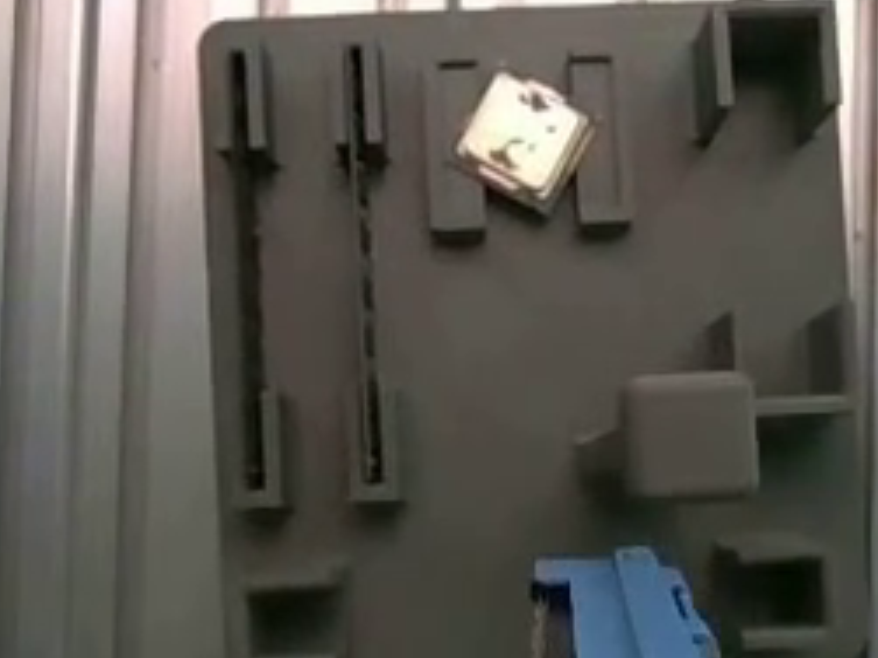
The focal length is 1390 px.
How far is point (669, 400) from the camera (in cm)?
31.1
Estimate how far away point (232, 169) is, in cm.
43.9
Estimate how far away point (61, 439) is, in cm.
44.9
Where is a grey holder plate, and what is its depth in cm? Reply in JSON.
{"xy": [487, 407], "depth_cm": 44.5}
